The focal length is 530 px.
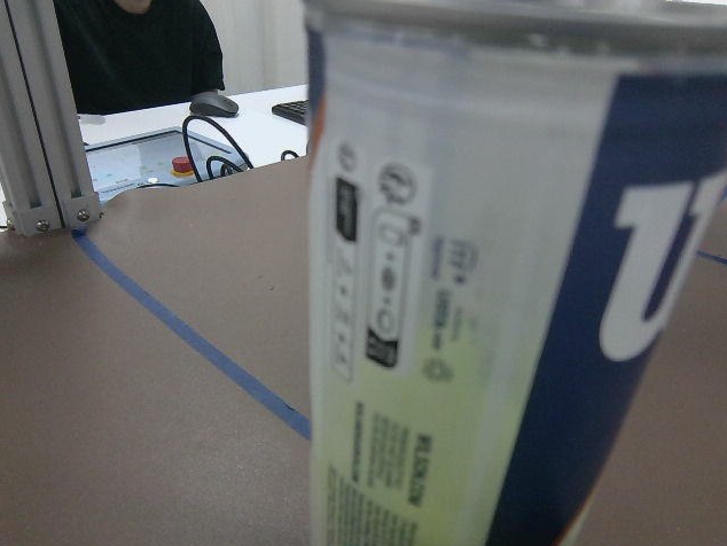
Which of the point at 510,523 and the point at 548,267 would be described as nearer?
the point at 548,267

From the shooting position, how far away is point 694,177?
0.068 meters

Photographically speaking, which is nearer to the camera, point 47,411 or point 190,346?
point 47,411

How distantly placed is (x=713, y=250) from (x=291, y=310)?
0.395m

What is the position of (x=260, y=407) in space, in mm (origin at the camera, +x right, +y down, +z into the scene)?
(-57, 74, 294)

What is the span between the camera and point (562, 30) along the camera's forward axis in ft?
0.194

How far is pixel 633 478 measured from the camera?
26.5 centimetres

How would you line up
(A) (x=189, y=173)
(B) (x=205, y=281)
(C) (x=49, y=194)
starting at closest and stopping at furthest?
(B) (x=205, y=281) < (C) (x=49, y=194) < (A) (x=189, y=173)

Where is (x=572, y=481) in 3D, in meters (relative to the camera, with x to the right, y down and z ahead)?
(0.039, 0.039, 0.099)

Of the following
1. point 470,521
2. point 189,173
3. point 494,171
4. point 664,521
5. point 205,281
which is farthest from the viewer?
point 189,173

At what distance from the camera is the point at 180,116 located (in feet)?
3.734

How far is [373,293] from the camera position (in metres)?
0.086

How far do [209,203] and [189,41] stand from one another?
0.987 m

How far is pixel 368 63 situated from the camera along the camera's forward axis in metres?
0.074

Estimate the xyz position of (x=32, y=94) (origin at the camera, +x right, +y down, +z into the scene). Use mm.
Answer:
(-248, -134, 398)

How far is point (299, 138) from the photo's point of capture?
1.056 metres

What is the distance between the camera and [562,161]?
0.065 metres

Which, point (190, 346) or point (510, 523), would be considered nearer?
point (510, 523)

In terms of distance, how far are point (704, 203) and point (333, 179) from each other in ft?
0.176

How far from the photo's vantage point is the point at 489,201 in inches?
2.78

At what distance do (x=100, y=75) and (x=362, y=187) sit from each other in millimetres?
1366

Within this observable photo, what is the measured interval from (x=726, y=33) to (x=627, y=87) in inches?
1.45
